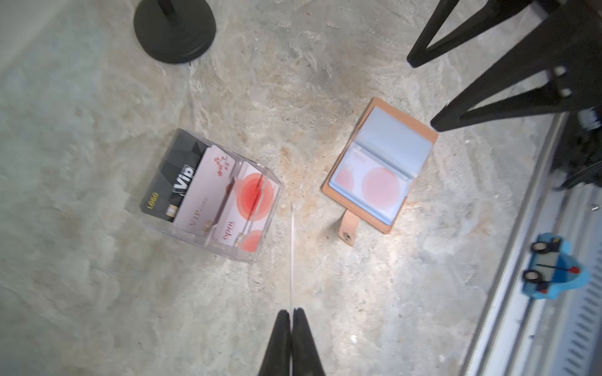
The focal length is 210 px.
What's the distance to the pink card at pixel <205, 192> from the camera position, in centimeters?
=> The depth is 22.0 cm.
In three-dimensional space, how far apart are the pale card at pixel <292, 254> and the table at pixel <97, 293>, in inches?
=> Around 9.0 in.
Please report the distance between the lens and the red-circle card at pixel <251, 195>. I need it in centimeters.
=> Maybe 24.2 cm.
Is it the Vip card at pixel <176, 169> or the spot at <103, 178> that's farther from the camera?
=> The spot at <103, 178>.
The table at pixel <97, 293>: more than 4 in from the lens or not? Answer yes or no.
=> yes
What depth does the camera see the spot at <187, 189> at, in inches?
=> It's roughly 8.4 in from the lens.
